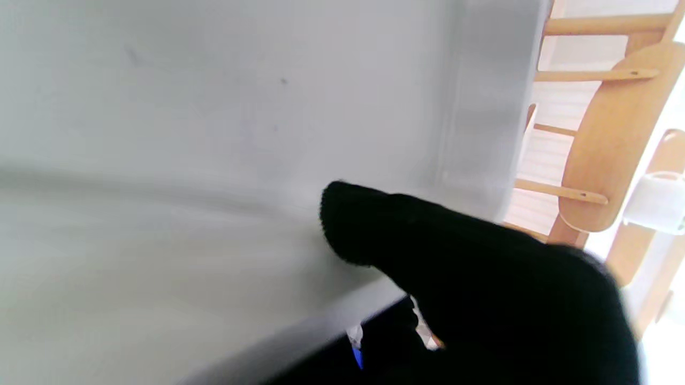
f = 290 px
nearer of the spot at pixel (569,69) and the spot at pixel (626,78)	spot at pixel (626,78)
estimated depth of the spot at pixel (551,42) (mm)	328
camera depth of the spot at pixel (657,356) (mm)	235
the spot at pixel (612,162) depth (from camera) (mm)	268
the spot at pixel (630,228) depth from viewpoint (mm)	255
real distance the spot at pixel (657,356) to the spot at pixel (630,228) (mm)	106
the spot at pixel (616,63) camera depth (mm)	274
